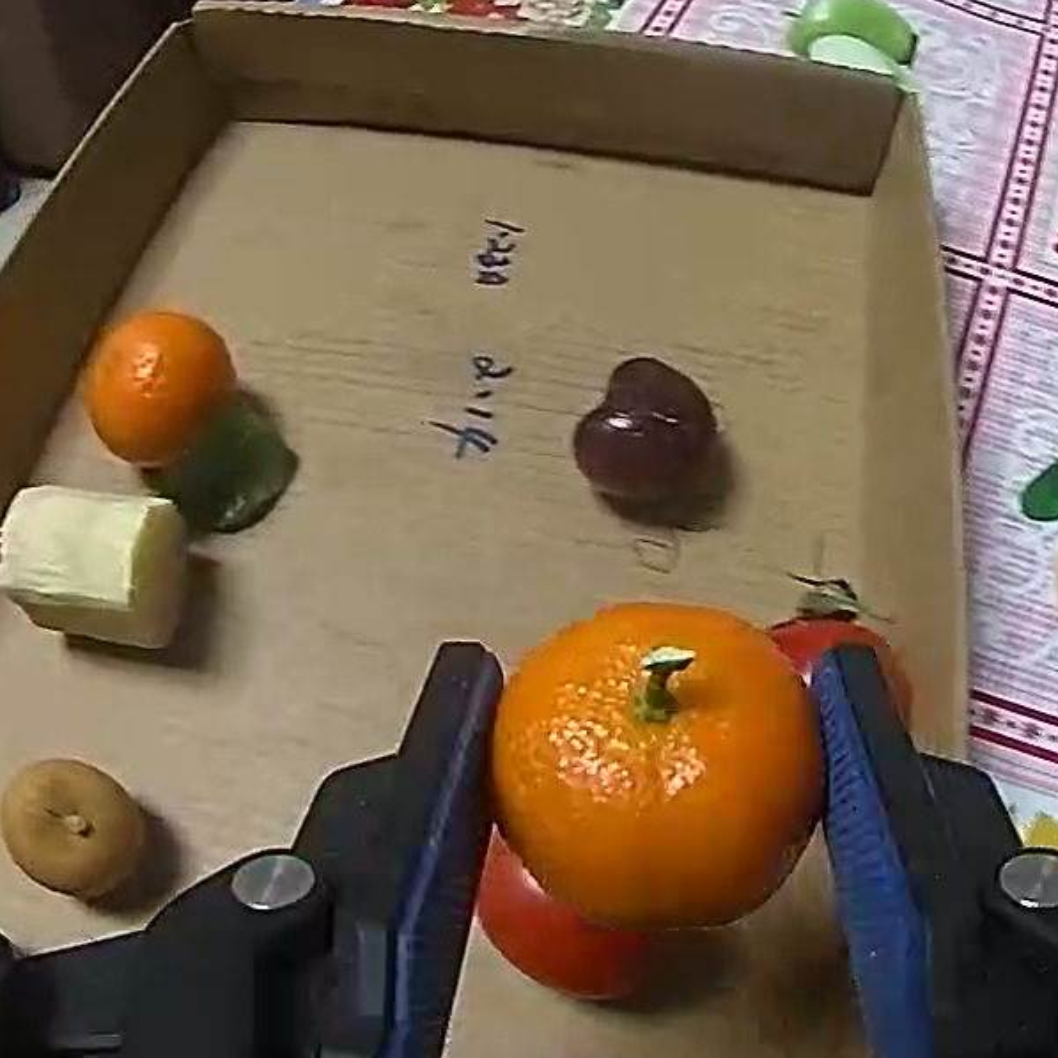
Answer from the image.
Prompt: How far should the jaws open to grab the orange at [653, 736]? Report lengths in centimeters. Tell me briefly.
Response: Around 3.3 cm, I'd say.

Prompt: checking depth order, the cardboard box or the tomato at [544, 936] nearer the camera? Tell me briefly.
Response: The tomato is nearer the lens.

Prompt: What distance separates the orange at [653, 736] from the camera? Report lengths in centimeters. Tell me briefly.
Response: Somewhere near 10.2 cm.

